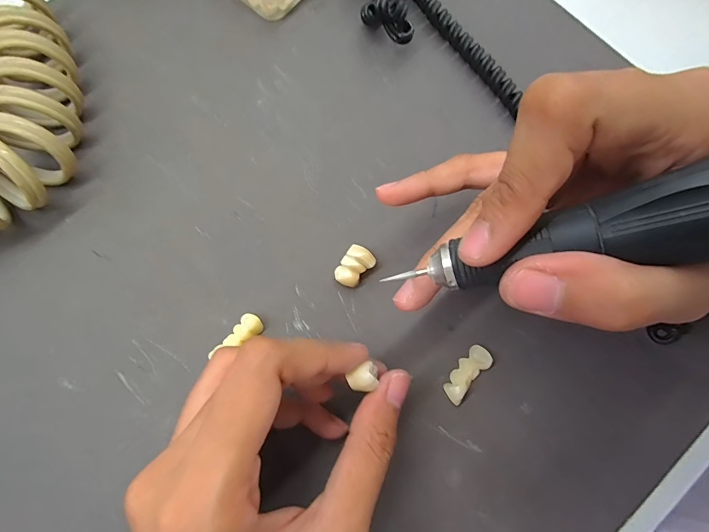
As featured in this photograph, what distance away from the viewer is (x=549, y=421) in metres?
0.167

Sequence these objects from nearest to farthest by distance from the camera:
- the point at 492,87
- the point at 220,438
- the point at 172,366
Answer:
the point at 220,438 < the point at 172,366 < the point at 492,87

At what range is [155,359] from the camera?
0.173 m

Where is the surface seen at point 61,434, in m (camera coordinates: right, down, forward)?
(-0.135, 0.078, 0.169)

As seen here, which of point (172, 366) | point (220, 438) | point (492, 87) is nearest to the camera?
point (220, 438)

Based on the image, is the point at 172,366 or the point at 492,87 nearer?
the point at 172,366

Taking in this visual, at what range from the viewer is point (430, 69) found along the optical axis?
0.664ft

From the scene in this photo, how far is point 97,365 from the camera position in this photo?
17.2cm

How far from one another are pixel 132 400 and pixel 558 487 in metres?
0.196

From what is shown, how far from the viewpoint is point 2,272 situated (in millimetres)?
180

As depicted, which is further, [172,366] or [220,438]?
[172,366]

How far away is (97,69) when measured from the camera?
0.648ft

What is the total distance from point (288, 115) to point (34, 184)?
0.398 ft

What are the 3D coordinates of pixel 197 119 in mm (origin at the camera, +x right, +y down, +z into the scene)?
(-84, -78, 195)

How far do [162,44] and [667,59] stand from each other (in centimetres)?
33.7

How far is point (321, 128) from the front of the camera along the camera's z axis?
7.70 inches

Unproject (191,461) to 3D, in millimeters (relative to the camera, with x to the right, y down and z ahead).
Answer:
(-43, 52, 97)

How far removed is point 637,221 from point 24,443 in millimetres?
254

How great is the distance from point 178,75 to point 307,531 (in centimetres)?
22.1

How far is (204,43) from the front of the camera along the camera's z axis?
205mm

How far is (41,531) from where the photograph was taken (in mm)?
162

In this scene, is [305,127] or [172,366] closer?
[172,366]

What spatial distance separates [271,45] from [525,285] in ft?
0.625
